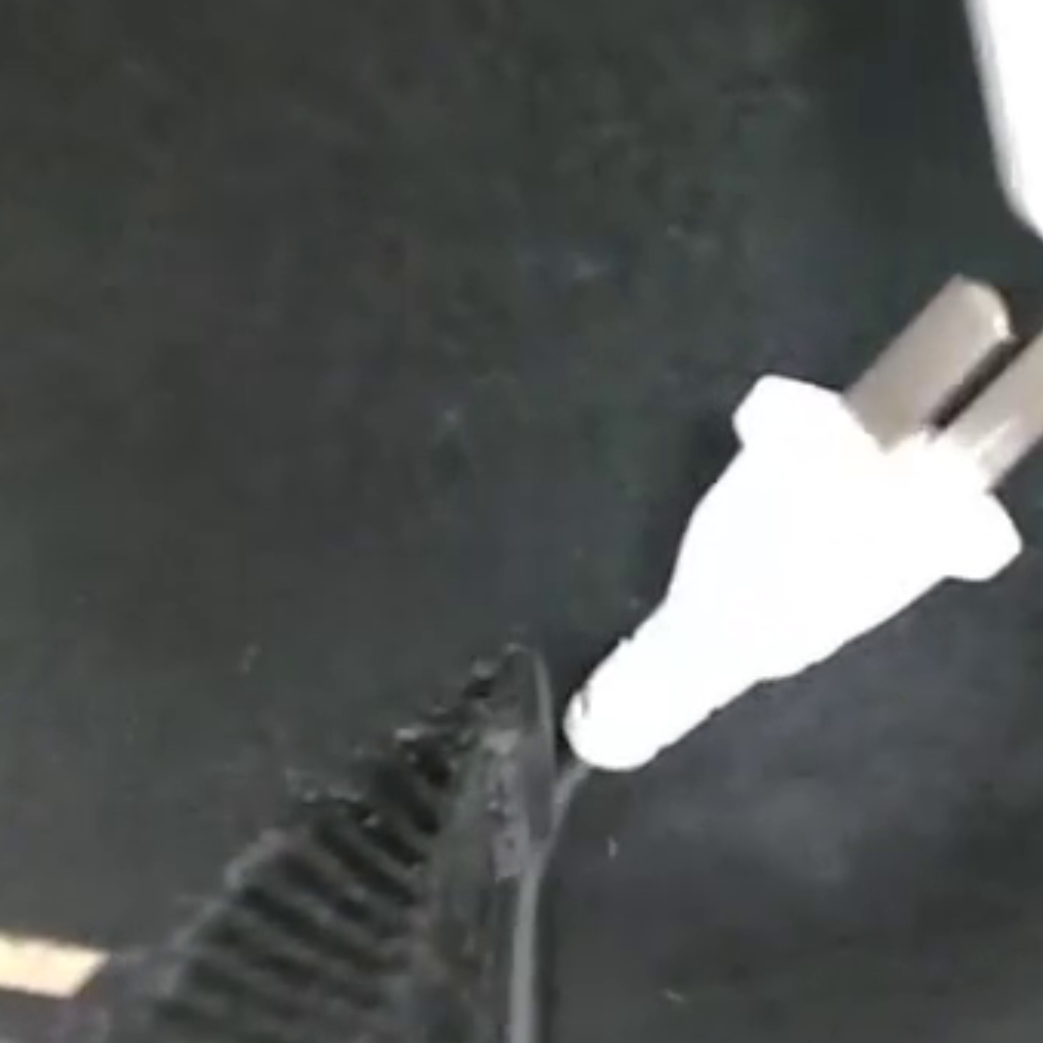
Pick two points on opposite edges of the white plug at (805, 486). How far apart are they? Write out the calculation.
True span ≈ 2.3 cm
Endpoints: (753, 389), (879, 622)
Span in pixels = √((879 - 753)² + (622 - 389)²) = 265 px
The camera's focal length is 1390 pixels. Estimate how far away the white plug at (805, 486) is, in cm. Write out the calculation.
Distance = focal length × true span / span in pixels = 1390 × 2.3 / 265 = 12.1 cm
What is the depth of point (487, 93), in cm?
10.3
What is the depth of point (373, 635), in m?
0.123
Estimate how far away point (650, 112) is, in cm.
10.4
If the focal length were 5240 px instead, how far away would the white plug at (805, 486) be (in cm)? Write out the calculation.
Distance = focal length × true span / span in pixels = 5240 × 2.3 / 265 = 45.5 cm
